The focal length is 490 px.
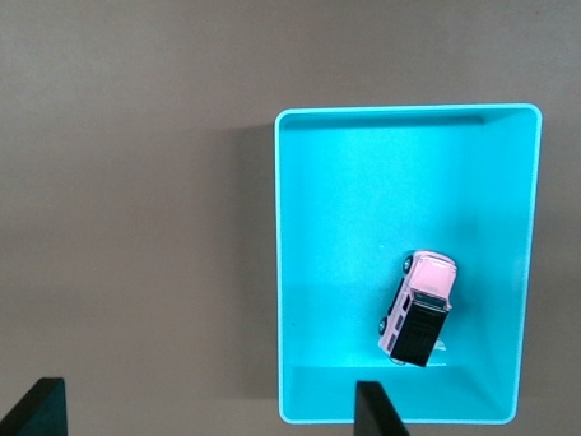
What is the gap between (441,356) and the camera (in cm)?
61.6

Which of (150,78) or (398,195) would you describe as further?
(398,195)

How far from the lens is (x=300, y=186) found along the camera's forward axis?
22.40 inches

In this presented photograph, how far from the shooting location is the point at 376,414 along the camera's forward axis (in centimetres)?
13.0

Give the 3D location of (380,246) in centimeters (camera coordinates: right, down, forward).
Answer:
(10.3, 3.3, 58.8)

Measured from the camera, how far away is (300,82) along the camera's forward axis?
1.799 feet

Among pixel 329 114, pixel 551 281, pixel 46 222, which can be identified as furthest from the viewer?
pixel 551 281

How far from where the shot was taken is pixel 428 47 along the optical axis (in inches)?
21.52

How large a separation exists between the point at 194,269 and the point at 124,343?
0.133 meters

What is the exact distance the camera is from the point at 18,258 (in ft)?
1.885

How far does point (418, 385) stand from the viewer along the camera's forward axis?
0.583 metres

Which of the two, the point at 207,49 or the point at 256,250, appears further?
the point at 256,250

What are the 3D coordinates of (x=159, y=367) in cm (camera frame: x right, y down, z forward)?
(-16.4, 18.8, 60.8)

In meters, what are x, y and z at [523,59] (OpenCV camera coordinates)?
(0.251, -0.172, 0.553)

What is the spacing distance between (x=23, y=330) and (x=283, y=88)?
0.437 meters

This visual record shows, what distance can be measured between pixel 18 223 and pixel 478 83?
1.820 feet

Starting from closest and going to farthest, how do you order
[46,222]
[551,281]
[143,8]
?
[143,8], [46,222], [551,281]

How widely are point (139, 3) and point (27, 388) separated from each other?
1.624 feet

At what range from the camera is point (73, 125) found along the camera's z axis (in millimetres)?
547

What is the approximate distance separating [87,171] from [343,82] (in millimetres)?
311

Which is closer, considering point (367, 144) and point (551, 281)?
point (367, 144)

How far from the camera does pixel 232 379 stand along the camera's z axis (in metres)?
0.614

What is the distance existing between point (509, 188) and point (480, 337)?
0.182 metres
